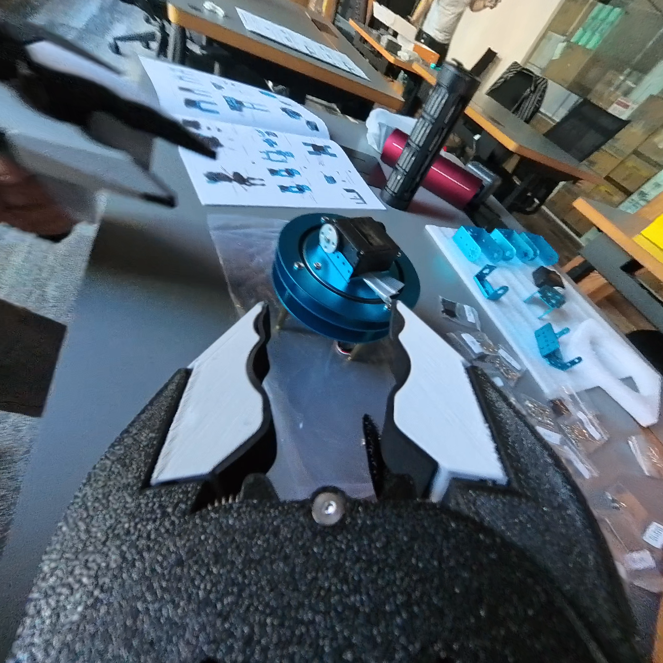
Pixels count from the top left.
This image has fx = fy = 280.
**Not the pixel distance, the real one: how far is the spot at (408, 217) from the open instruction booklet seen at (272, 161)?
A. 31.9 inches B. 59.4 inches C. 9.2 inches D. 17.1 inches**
C

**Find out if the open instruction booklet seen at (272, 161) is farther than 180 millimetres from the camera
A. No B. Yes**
B

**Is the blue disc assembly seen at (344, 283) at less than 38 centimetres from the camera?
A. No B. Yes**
B

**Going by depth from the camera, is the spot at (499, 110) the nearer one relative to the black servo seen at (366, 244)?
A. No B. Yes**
A

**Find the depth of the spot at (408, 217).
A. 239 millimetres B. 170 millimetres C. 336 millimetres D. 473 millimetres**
D

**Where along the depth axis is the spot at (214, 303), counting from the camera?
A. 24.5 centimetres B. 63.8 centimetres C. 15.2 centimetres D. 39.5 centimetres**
A

